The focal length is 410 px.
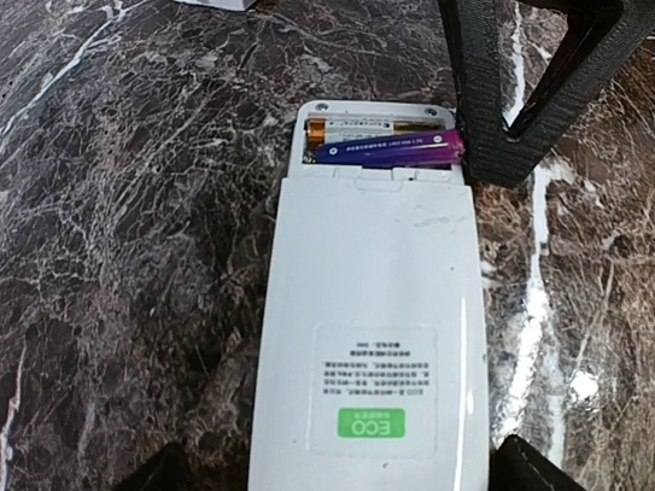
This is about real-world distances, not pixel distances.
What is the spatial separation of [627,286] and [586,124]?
0.072 meters

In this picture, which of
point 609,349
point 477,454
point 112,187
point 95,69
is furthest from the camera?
point 95,69

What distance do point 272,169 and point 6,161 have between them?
132 mm

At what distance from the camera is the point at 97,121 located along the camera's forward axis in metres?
0.155

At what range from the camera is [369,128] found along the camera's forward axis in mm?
126

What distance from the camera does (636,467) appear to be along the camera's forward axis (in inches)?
3.46

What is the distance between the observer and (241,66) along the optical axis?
6.42 inches

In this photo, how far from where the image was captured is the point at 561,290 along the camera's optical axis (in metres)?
0.115

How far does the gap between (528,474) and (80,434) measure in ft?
0.394

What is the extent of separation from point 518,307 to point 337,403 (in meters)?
0.063

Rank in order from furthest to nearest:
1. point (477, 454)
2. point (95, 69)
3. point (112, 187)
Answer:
point (95, 69) → point (112, 187) → point (477, 454)

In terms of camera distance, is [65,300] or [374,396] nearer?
[374,396]

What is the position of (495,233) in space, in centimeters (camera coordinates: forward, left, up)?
(12.4, -5.3, 0.4)

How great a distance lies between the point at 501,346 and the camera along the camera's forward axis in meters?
0.108

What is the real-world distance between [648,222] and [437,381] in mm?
110

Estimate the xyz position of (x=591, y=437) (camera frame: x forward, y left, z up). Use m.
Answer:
(0.094, -0.076, -0.056)

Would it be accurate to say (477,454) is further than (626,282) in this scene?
No

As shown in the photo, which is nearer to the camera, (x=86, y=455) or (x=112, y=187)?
(x=86, y=455)

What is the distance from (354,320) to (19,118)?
19.2 centimetres

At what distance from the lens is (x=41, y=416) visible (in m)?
0.102

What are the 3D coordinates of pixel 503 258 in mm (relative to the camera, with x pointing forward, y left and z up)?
(120, -54, -4)

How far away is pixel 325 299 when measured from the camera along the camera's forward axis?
98 mm

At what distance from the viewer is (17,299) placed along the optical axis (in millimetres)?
119
